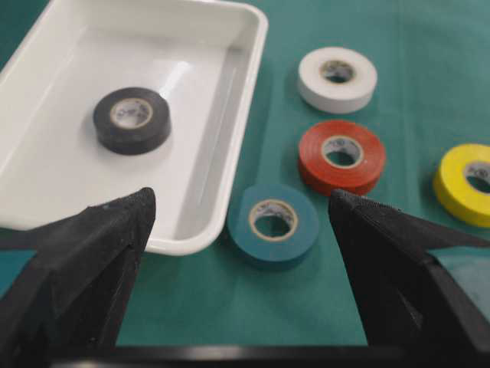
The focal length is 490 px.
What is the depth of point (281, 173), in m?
0.420
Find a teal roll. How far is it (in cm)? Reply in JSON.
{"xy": [276, 251], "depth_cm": 35.3}
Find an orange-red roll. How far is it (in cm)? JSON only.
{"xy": [332, 136], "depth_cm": 42.4}
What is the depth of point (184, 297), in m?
0.350
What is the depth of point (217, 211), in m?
0.346
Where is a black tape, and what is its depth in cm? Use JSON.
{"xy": [132, 118], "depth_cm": 44.6}
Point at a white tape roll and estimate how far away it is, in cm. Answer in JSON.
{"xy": [338, 80], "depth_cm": 48.7}
